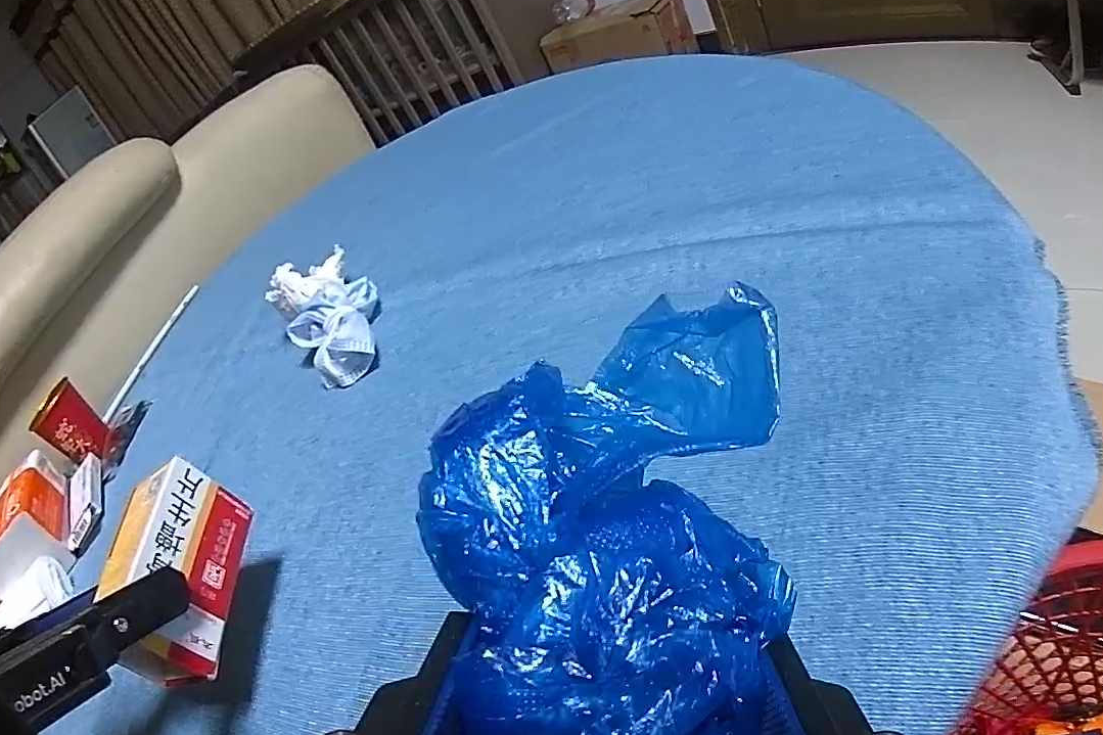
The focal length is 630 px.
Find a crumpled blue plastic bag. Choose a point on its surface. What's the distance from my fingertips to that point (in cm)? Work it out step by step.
Where the fingertips would meet: pixel (609, 632), depth ≈ 12.9 cm
Crumpled blue plastic bag: pixel (606, 619), depth ≈ 10.0 cm
Ahead = object depth - fingertip depth = 10.0 - 12.9 = -2.9 cm
Right of the fingertips ≈ -0.1 cm
Down from the fingertips ≈ -1.0 cm
Straight-line distance = √(ahead² + right² + down²) = √((-2.9)² + (-0.1)² + (-1.0)²) = 3.1 cm
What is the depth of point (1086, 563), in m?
0.181
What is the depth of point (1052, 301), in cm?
21.5
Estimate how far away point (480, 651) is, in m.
0.099
